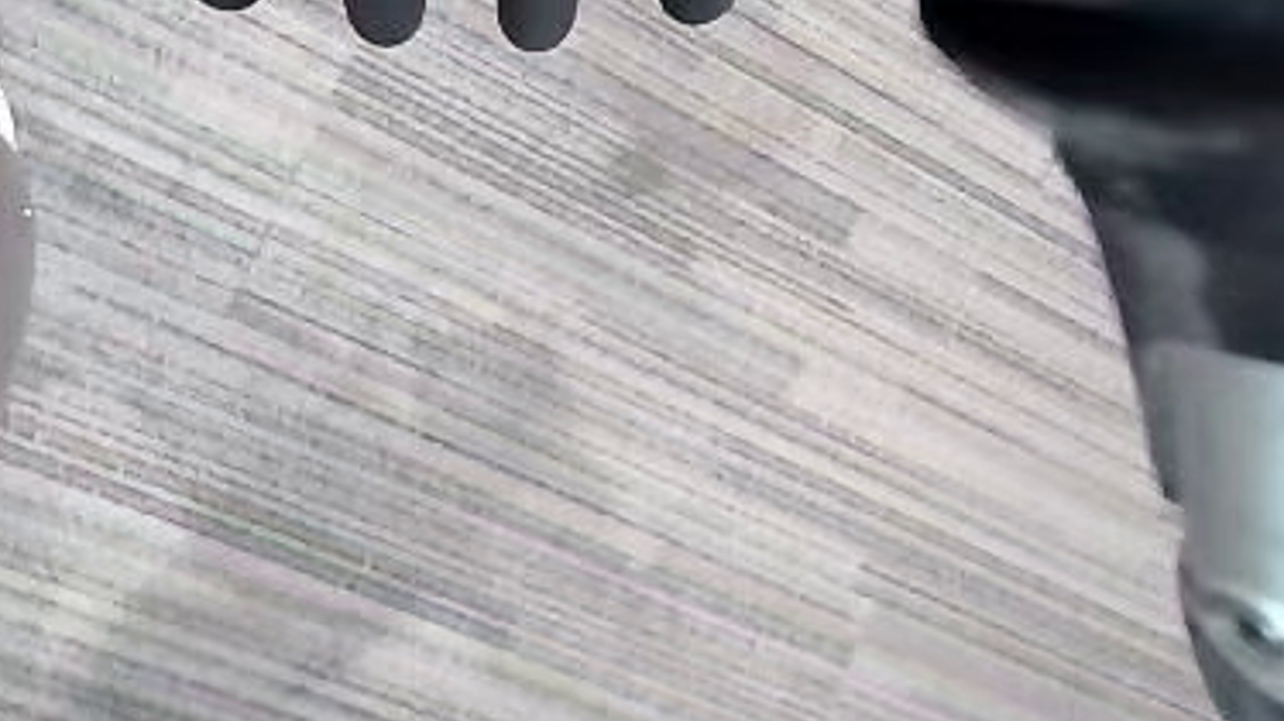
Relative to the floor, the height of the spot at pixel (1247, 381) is 52.2 centimeters.
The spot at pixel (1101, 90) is 52.9 centimeters above the floor.
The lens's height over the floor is 58.6 centimeters.
